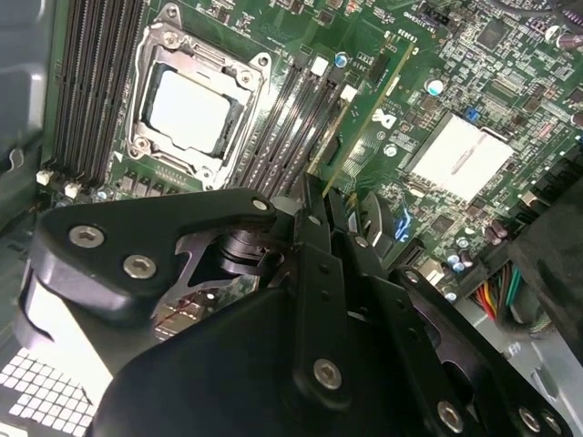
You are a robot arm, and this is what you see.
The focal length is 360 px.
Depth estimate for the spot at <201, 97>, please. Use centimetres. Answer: 21.4 centimetres
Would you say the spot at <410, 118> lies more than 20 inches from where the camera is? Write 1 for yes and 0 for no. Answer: 0
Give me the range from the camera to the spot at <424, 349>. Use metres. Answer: 0.081 metres
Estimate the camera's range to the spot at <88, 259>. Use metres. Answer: 0.066 metres
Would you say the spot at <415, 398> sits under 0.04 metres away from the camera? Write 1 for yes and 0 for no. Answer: 0
